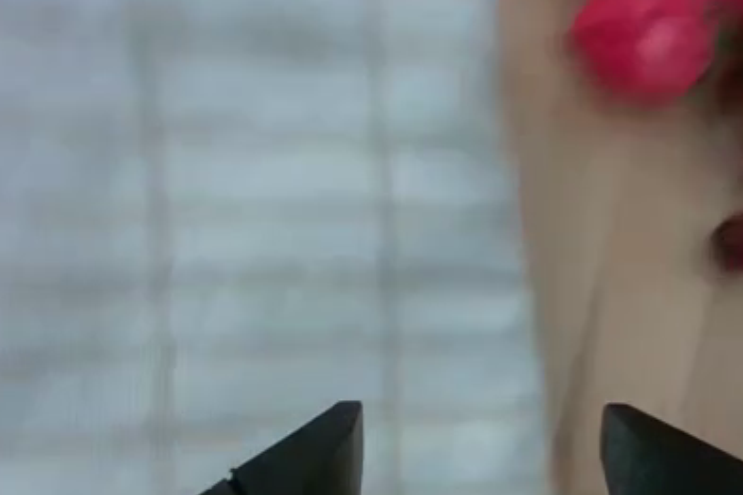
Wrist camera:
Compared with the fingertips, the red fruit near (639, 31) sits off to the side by 59 millimeters right.
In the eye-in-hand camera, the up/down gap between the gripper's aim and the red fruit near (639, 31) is 77 millimeters up.
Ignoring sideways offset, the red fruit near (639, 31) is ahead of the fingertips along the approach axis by 125 millimeters.
